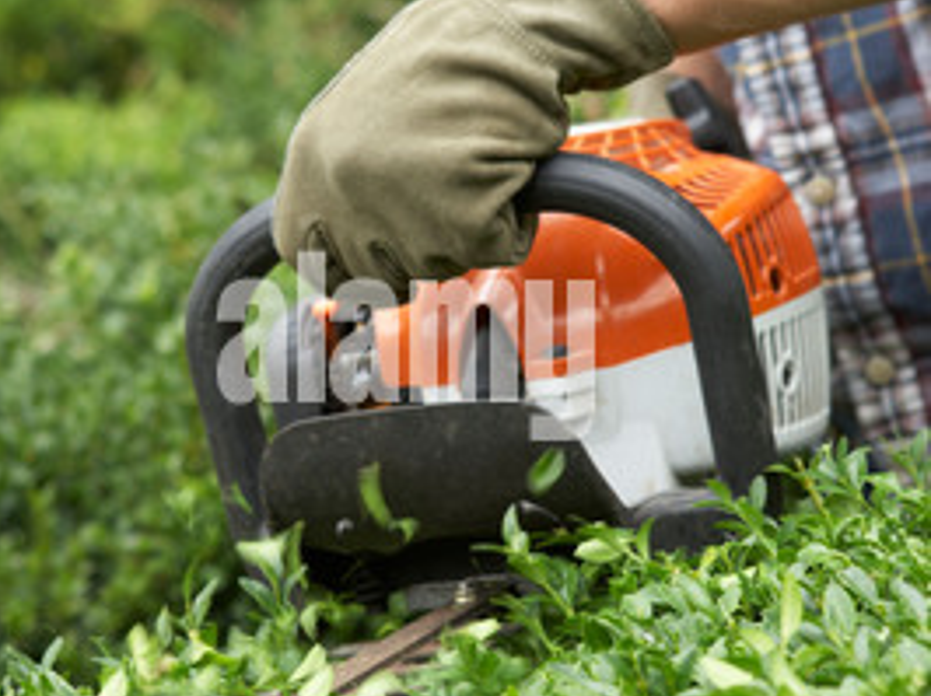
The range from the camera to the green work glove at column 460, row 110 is 105.3cm.
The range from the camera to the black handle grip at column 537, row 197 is 106.8cm.
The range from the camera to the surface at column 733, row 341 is 105.3cm.
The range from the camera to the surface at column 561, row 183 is 106.2cm.
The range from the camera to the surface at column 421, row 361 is 111.8cm.
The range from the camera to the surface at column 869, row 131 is 129.4cm.
